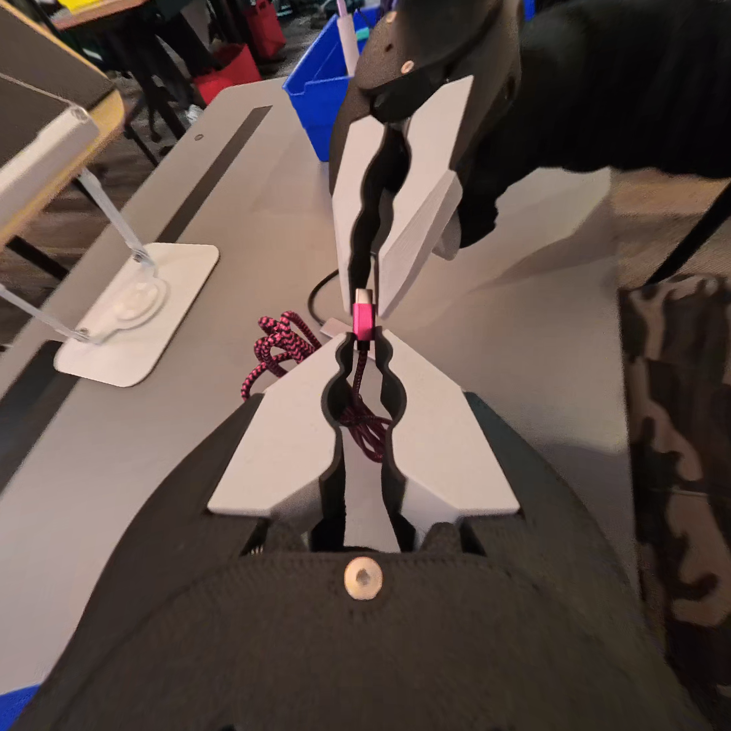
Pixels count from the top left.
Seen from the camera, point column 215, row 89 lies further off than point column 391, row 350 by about 2.03 metres.
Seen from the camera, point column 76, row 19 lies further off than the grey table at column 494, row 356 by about 1.32 metres.
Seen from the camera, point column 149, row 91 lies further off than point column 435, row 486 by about 1.85 metres.
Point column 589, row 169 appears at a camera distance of 0.24 metres.
